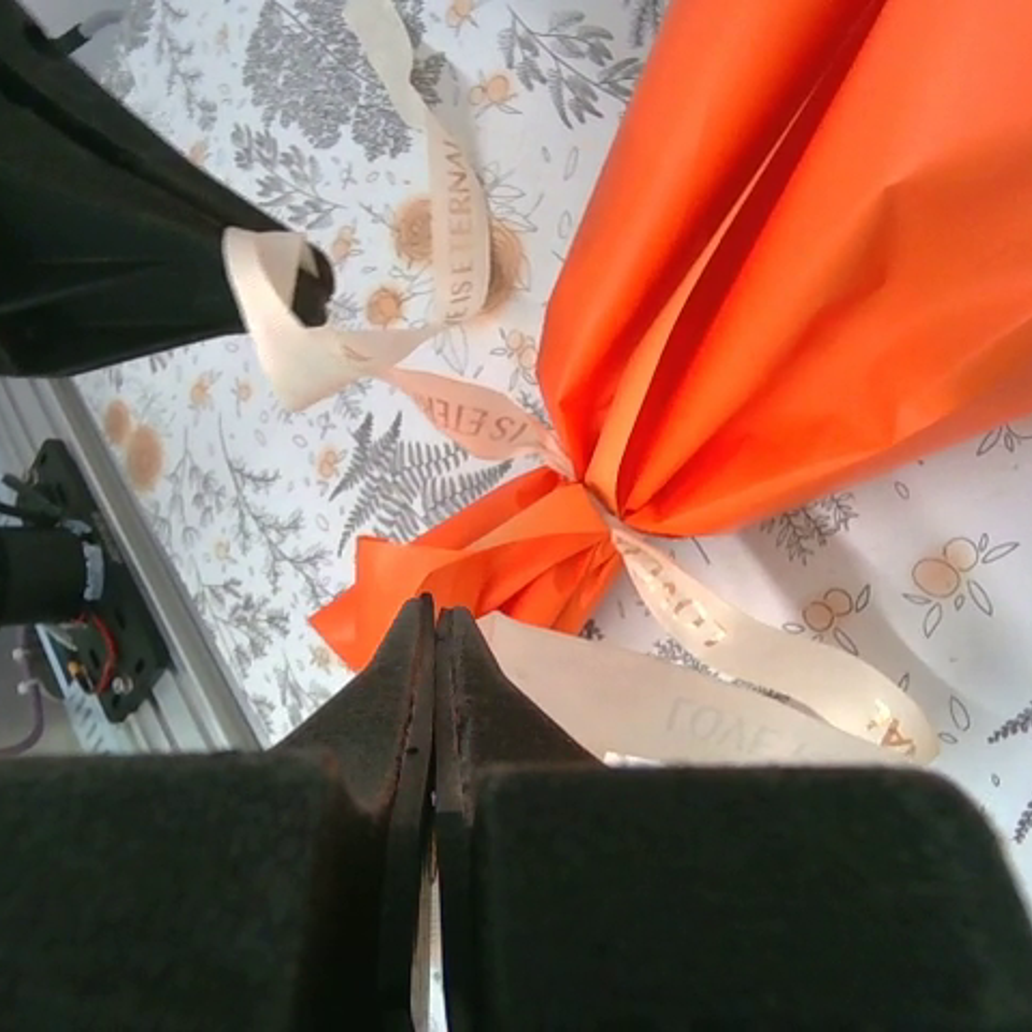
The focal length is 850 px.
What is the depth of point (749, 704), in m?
0.255
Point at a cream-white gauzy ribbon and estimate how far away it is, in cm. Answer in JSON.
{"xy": [308, 364], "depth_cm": 20.0}
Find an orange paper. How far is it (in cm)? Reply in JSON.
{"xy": [854, 252], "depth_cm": 18.2}
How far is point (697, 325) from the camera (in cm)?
22.2
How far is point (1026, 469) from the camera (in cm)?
24.3
